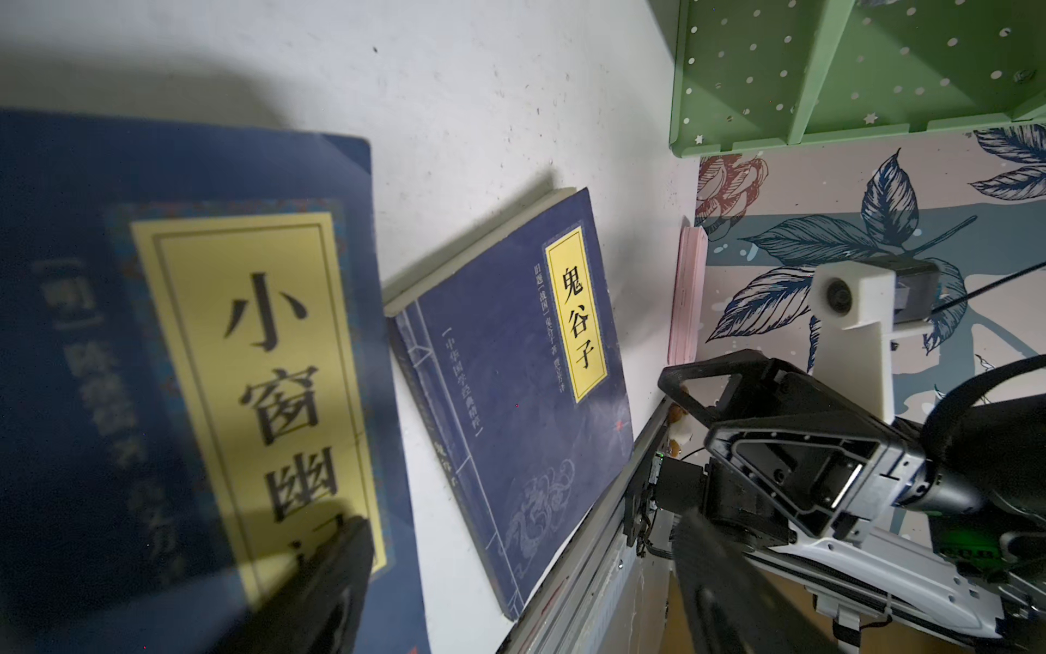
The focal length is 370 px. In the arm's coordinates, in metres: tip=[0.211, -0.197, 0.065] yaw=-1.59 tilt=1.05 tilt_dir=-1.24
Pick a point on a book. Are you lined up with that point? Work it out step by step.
Book: pixel (506, 348)
Going straight down, the gripper lands at: (419, 488)
Error right in the picture ≈ 0.063 m
Error up in the picture ≈ 0.026 m
Picture right, in the arm's axes = (cos(yaw), sin(yaw)) = (cos(-1.59), sin(-1.59)) = (-0.019, -1.000)
Picture up, in the arm's axes = (-sin(yaw), cos(yaw)) = (1.000, -0.019)
Move = error right × picture right + error up × picture up = 0.063 × (-0.019, -1.000) + 0.026 × (1.000, -0.019) = (0.025, -0.063) m
New position = tip + move = (0.211, -0.197) + (0.025, -0.063) = (0.236, -0.260) m
Distance to move = √(0.025² + (-0.063)²) = 0.068 m
Lined up (within 0.02 m)? 0.068 ≥ 0.02, so no
